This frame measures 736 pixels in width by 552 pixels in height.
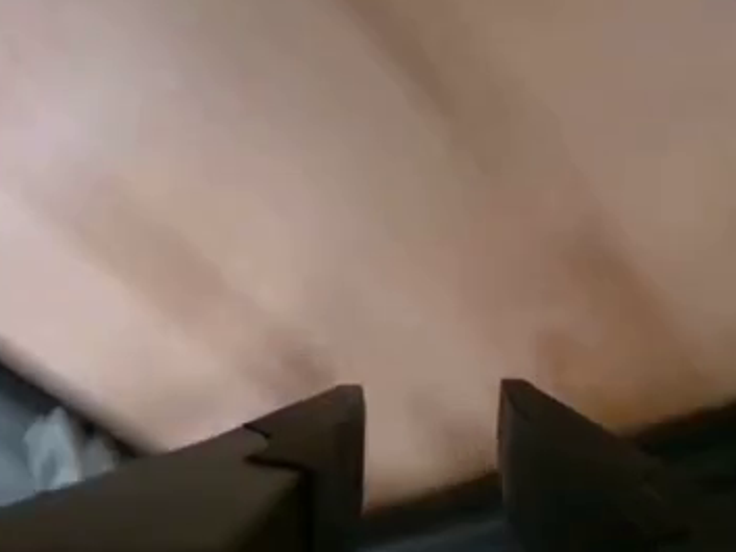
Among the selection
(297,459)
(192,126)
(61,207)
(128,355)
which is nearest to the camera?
(297,459)

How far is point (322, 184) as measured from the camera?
161mm

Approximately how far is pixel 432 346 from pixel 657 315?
0.195 ft

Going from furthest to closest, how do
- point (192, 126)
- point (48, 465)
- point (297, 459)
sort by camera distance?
point (48, 465), point (192, 126), point (297, 459)

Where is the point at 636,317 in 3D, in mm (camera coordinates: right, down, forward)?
(69, 11, 174)

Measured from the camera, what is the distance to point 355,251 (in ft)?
0.566

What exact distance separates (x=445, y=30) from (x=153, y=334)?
0.125 m

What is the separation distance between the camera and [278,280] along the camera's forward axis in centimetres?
18.1

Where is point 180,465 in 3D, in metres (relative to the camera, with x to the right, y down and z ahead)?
(-0.019, 0.019, 0.068)

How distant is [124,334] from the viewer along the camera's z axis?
20.7 centimetres

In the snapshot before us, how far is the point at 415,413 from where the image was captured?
8.40 inches

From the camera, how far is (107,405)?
0.236 meters

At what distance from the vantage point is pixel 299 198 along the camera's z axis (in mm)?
164

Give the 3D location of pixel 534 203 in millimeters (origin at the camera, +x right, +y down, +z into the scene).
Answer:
(38, -17, 157)

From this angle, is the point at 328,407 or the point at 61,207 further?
the point at 61,207

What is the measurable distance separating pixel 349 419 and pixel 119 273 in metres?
0.122

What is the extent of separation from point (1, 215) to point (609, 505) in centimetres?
17.2

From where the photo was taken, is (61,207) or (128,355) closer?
(61,207)

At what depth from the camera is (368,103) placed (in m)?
0.147

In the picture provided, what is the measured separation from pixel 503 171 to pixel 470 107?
17 millimetres

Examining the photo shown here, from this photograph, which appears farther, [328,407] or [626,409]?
[626,409]

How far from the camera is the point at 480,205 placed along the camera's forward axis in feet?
0.525
